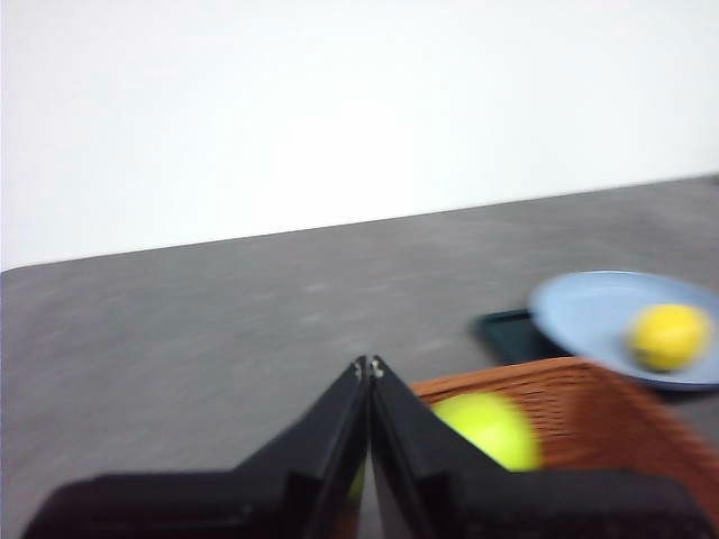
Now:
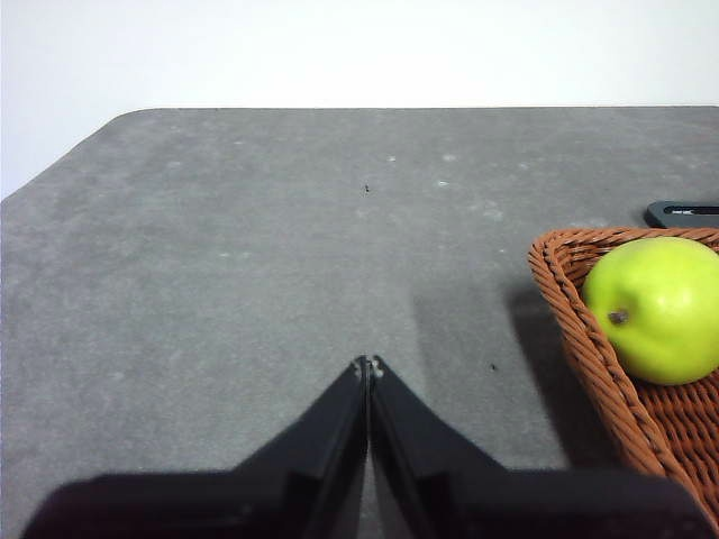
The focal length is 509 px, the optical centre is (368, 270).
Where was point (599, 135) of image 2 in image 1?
[435, 246]
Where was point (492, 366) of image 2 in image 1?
hidden
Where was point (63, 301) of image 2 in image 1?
out of view
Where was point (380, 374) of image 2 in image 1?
on the gripper
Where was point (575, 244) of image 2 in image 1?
hidden
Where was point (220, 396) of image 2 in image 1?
out of view
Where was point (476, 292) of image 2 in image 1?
hidden
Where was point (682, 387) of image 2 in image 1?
hidden
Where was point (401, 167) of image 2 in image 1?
[270, 310]
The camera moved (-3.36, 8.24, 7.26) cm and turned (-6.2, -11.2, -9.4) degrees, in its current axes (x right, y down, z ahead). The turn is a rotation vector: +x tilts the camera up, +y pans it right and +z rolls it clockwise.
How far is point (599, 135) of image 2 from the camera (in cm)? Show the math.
Match in image 1: (435, 246)
Lens distortion: small
Corrected for the turn = (435, 246) rotated by (6.2, 11.2, 9.4) degrees = (549, 208)
Parallax in y = 208 - 135 = 73 px
Pixels from centre = 208 - 270 = -62 px
Depth = (focal length × move down - pixels from centre × move ahead) / parallax = (509 × 8.24 - (-62) × 7.26) / 73 = (4194.16 - (-450.12)) / 73 = 4644.28 / 73 = 63.6 cm
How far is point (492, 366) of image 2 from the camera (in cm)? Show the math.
Match in image 1: hidden, so can't triangulate
Estimated depth ≈ 29.8 cm
